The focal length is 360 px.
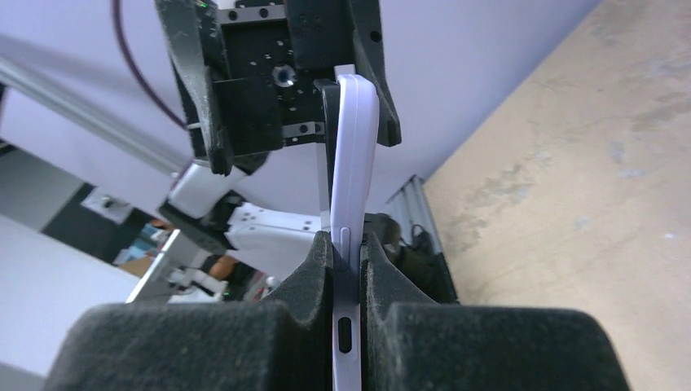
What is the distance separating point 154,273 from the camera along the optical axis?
119.8 centimetres

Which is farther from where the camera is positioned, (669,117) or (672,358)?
(669,117)

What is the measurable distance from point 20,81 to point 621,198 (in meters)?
0.98

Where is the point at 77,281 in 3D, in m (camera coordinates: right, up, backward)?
(-2.123, -0.617, -2.696)

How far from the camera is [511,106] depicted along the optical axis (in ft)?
2.06

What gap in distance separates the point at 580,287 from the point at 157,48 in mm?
751

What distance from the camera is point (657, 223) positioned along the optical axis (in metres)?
0.32

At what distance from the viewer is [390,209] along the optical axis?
0.81m

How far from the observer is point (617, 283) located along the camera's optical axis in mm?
323

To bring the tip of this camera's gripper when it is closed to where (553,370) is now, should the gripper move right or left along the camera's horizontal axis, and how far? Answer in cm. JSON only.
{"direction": "right", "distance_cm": 1.9}

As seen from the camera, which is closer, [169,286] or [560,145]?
[560,145]

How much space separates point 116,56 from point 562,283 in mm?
809

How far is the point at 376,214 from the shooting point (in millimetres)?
515

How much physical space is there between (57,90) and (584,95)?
3.061 ft

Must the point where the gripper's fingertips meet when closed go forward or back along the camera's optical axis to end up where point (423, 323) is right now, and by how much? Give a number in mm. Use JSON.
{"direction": "back", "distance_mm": 116}

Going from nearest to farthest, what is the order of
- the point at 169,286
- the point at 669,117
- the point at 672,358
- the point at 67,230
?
the point at 672,358
the point at 669,117
the point at 67,230
the point at 169,286

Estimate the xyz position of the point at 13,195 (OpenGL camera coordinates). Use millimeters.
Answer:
(-2699, 51, -2786)

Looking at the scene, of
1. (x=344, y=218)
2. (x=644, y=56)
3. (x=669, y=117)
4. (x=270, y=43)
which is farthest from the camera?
(x=644, y=56)

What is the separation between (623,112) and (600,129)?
30mm

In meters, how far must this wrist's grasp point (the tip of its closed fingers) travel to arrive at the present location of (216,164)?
0.07

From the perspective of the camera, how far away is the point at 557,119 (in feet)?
1.66

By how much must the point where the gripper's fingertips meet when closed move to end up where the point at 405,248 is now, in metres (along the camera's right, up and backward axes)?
(0.081, -0.055, -0.383)

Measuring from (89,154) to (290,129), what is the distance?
36.74 inches

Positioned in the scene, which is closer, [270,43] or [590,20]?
[270,43]

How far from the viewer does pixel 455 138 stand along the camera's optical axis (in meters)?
0.73

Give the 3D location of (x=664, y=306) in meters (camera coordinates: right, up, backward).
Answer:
(0.254, -0.086, -0.285)

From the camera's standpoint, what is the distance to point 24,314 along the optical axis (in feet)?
8.06
